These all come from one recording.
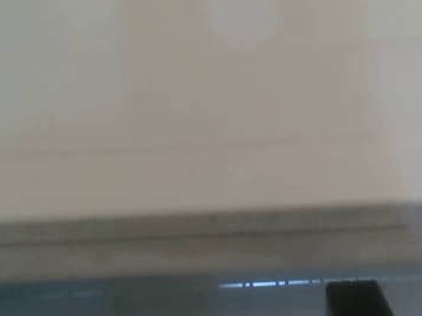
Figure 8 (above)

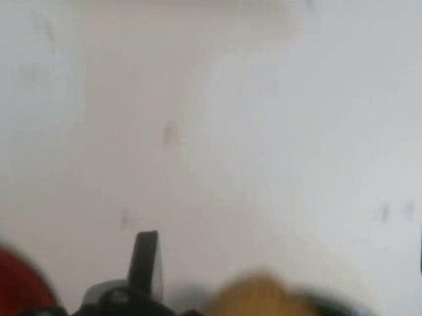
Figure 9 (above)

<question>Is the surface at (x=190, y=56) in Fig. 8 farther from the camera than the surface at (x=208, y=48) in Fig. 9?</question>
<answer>no</answer>
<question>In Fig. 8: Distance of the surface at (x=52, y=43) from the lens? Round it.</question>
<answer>approx. 23 cm</answer>
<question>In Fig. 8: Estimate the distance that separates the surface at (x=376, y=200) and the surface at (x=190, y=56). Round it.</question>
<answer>approx. 7 cm</answer>
